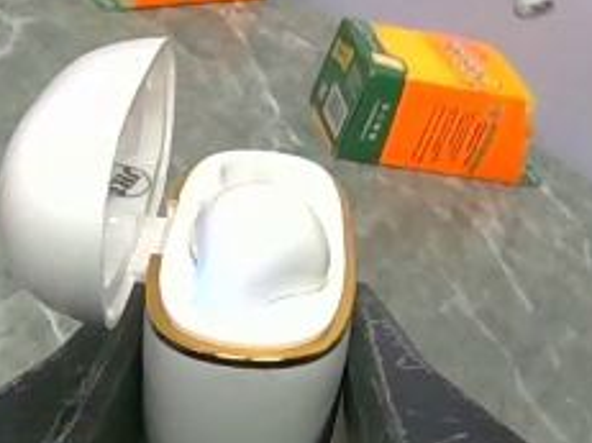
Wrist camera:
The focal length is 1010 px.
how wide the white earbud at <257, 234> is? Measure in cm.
About 1.5 cm.

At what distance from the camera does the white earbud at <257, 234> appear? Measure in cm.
About 11.0 cm.

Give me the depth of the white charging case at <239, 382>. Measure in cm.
About 10.5 cm.

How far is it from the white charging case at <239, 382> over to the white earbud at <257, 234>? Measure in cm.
About 1.6 cm.

